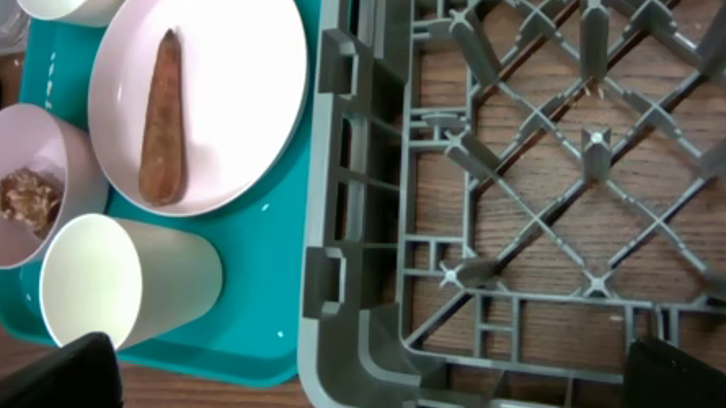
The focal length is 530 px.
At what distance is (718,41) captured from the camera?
216mm

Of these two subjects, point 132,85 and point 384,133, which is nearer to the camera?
point 384,133

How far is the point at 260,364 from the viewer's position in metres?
0.34

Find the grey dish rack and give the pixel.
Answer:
(537, 204)

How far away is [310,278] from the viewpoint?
0.748 ft

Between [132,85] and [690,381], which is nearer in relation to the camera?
[690,381]

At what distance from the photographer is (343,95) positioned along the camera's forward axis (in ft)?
0.79

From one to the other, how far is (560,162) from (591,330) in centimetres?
8.7

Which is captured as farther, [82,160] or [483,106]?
[82,160]

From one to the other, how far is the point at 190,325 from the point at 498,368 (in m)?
0.21

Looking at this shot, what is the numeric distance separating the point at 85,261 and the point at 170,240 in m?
0.05

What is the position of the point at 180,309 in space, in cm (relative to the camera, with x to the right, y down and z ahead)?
(-10.8, 6.2, 31.8)

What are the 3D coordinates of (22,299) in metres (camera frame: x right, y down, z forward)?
(-0.276, 0.077, 0.435)

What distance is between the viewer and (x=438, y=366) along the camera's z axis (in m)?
0.28

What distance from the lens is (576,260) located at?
260mm

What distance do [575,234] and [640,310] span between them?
0.05 m

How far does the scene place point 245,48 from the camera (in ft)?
1.19

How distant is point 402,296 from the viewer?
295mm
